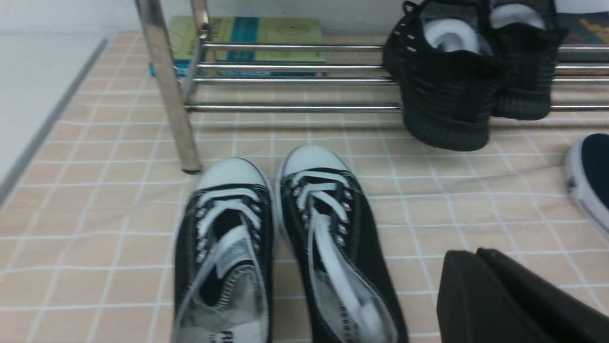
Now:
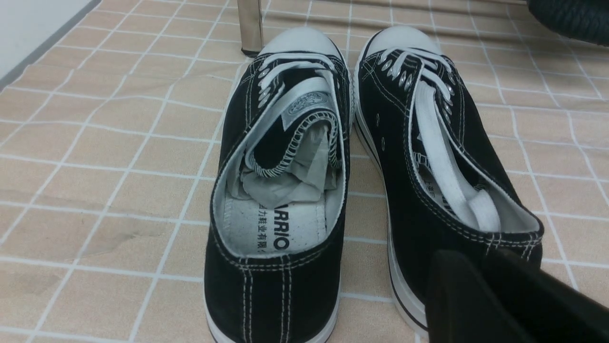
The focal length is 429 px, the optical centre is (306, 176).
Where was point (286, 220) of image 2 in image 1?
[231, 339]
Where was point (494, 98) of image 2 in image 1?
[391, 188]
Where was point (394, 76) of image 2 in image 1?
[300, 209]
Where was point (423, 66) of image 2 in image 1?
[323, 193]
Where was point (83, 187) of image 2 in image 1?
[64, 329]
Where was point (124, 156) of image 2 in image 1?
[94, 293]
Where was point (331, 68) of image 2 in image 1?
[254, 200]
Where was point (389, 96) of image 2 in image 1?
[298, 226]
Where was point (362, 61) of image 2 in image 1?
[281, 179]
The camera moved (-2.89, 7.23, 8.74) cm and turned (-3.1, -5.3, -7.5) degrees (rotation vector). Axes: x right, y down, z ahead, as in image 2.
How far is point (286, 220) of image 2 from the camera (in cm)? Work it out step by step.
In image 1: (231, 339)
Lens distortion: small
With the camera's turn undone = (231, 339) rotated by (3.1, 5.3, 7.5) degrees = (254, 303)
Parallax in y = 303 − 220 = 83 px
Pixels from centre = 303 − 176 = 127 px
Depth = (focal length × move down − pixels from centre × move ahead) / parallax = (429 × 7.23 − 127 × 8.74) / 83 = (3101.67 − 1109.98) / 83 = 1991.69 / 83 = 24.0 cm
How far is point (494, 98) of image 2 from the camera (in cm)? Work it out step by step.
In image 1: (391, 188)
Lens distortion: small
With the camera's turn undone = (391, 188) rotated by (3.1, 5.3, 7.5) degrees = (432, 179)
Parallax in y = 179 − 98 = 81 px
Pixels from centre = 179 − 176 = 3 px
Depth = (focal length × move down − pixels from centre × move ahead) / parallax = (429 × 7.23 − 3 × 8.74) / 81 = (3101.67 − 26.22) / 81 = 3075.45 / 81 = 38.0 cm
